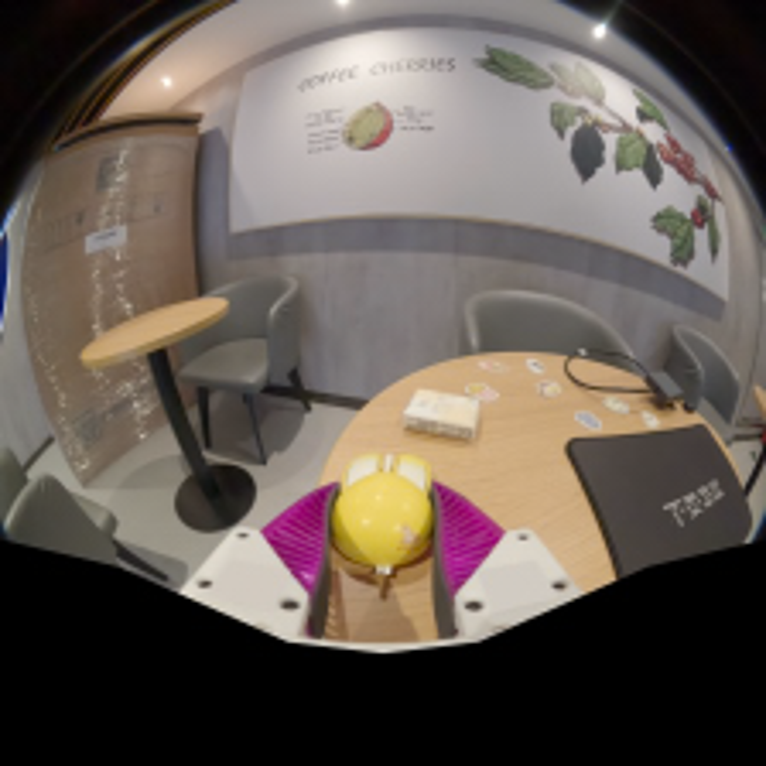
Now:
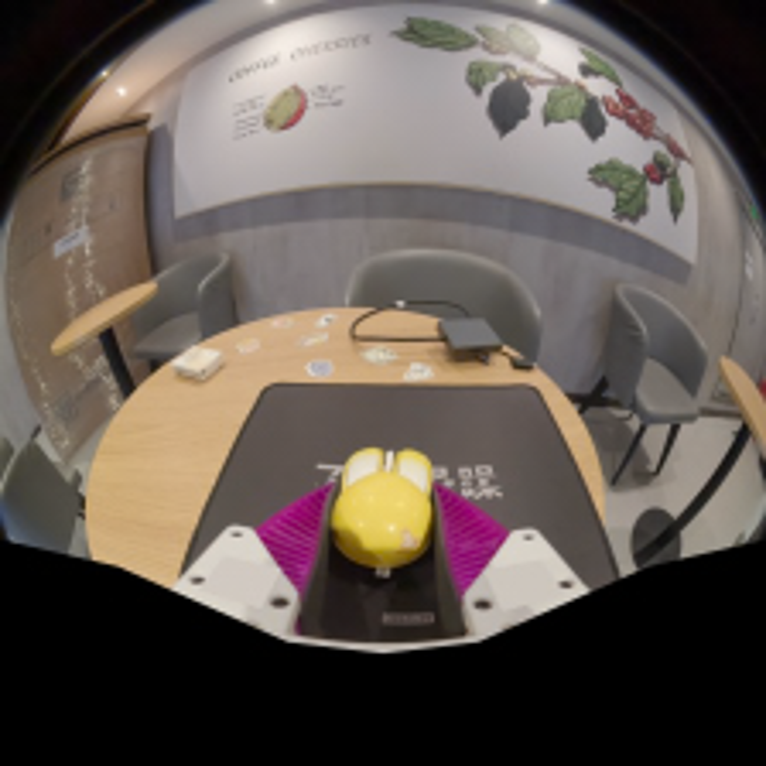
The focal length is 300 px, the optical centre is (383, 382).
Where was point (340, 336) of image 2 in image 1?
[567, 385]
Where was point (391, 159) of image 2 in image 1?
[483, 194]
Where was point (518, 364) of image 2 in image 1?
[687, 407]
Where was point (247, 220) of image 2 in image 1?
[320, 244]
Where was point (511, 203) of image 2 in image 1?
[589, 248]
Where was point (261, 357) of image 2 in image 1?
[516, 407]
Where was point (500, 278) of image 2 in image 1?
[592, 323]
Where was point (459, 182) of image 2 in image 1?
[547, 225]
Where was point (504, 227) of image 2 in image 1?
[583, 271]
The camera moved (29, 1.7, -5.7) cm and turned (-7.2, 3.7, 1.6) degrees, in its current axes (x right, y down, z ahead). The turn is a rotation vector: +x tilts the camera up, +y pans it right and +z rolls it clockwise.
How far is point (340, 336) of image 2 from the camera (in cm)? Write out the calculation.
In image 1: (567, 385)
Lens distortion: too large to triangulate
Estimated depth ≈ 41.9 cm
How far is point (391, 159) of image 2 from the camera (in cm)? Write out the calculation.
In image 1: (483, 194)
Lens distortion: too large to triangulate
Estimated depth ≈ 97.0 cm
